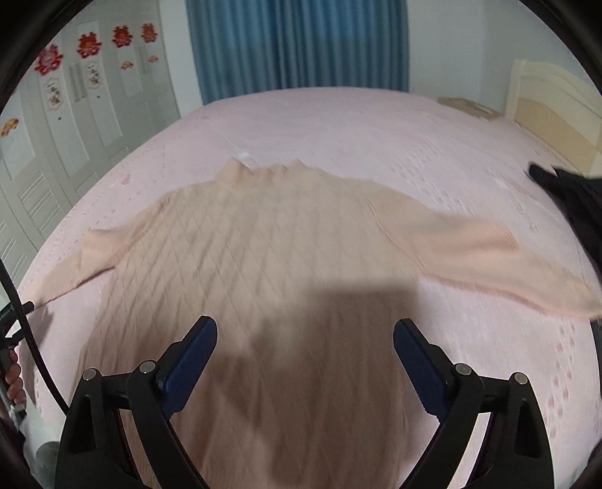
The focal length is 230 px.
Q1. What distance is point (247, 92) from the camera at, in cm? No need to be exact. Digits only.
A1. 168

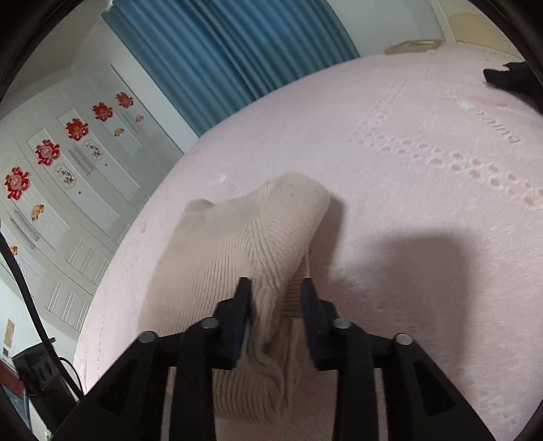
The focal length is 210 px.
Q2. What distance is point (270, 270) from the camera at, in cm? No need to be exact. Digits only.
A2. 13

